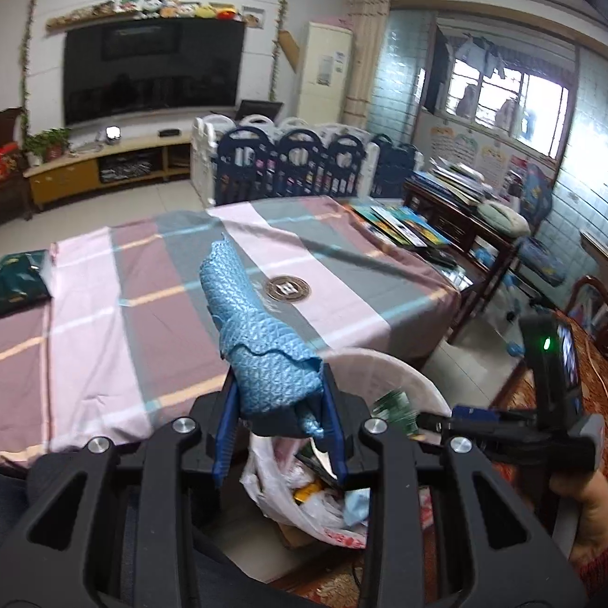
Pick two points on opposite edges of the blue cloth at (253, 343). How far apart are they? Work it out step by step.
Real size ≈ 3.1 cm
Endpoints: (221, 355), (293, 330)
Apparent size = √((293 - 221)² + (355 - 330)²) = 76 px
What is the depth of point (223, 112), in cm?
235.2
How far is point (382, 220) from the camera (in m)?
0.76
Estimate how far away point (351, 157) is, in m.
1.86
